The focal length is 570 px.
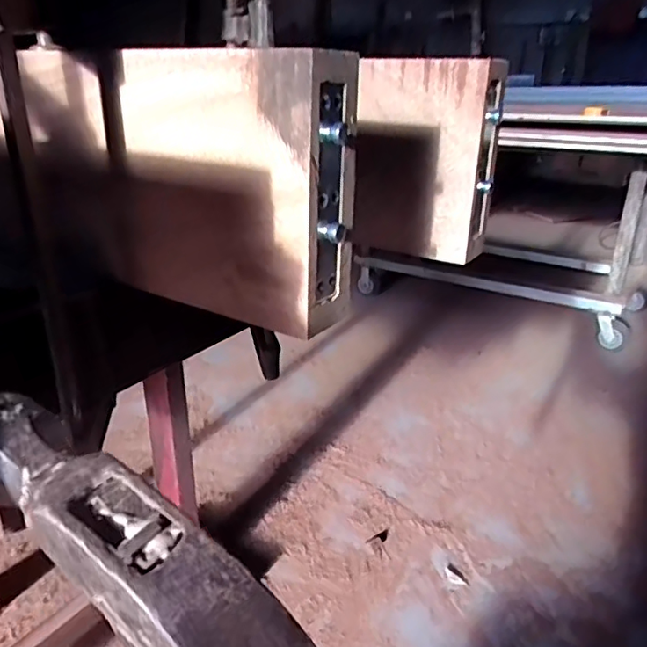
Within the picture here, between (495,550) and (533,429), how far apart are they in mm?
493

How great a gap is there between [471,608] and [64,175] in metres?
1.039

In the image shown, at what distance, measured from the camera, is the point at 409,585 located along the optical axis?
1129 mm

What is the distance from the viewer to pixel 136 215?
1.304 feet

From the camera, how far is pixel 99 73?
1.213ft

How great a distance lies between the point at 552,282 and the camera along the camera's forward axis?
216.8 cm

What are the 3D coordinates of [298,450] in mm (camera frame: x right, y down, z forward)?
(-66, 334, 1508)

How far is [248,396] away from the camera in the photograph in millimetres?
1718

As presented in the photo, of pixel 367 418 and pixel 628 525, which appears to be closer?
pixel 628 525

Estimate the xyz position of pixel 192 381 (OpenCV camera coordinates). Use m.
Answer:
(-0.406, 0.182, 1.787)

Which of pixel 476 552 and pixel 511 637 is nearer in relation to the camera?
pixel 511 637

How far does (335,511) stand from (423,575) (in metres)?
0.243

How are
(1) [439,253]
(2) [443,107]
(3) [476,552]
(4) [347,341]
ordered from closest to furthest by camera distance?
1. (2) [443,107]
2. (1) [439,253]
3. (3) [476,552]
4. (4) [347,341]

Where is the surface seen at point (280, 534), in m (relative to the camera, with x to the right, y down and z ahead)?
(-0.092, 0.454, 1.237)

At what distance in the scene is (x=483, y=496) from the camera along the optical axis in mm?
1352

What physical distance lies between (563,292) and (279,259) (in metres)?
1.876

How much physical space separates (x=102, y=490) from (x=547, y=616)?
115.7 cm

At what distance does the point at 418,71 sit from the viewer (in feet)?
1.478

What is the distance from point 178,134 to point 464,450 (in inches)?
52.31

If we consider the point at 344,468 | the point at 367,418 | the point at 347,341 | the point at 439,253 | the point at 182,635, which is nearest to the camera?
the point at 182,635

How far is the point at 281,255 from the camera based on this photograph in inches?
13.21

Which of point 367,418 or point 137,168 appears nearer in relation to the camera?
point 137,168

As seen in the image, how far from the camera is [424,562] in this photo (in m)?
1.179
